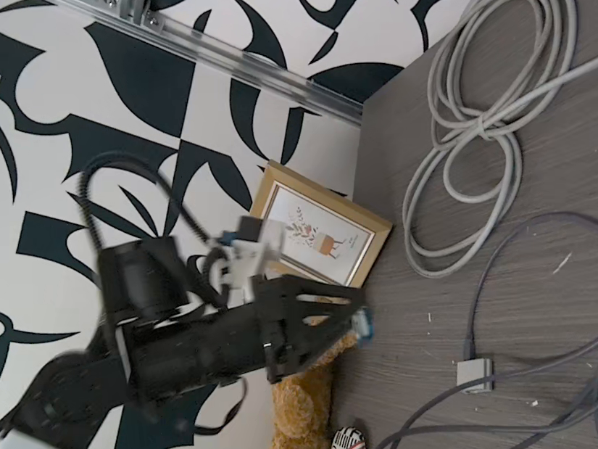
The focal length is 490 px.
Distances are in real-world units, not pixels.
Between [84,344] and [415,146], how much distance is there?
0.523 meters

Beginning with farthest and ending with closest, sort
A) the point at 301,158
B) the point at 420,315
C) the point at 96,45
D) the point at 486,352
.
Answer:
the point at 301,158 → the point at 96,45 → the point at 420,315 → the point at 486,352

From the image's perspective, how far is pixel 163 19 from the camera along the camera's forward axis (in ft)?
2.638

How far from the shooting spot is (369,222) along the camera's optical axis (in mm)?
670

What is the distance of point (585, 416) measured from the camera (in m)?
0.339

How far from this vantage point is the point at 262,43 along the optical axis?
0.811m

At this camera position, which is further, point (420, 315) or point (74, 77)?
point (74, 77)

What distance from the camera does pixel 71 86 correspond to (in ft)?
2.493

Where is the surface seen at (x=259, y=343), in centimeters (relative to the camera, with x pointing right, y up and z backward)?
(-3.2, -9.6, -41.8)

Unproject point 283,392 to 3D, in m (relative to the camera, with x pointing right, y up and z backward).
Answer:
(-0.019, -0.212, -0.649)

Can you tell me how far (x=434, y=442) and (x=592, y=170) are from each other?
310 millimetres

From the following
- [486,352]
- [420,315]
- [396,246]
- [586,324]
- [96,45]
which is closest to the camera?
[586,324]

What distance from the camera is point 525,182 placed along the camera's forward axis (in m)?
0.466

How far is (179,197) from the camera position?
2.592 feet

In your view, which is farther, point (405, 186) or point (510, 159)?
point (405, 186)

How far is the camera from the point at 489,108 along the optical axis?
0.542 metres

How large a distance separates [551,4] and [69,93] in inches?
25.32

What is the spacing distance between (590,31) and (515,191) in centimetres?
15.0

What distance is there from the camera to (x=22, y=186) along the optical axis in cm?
71.1

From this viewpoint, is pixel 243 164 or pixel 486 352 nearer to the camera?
pixel 486 352

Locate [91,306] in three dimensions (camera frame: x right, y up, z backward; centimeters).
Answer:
(-28.5, -11.0, -71.5)

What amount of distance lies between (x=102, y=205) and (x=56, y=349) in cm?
19.6

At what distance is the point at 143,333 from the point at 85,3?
1.802ft
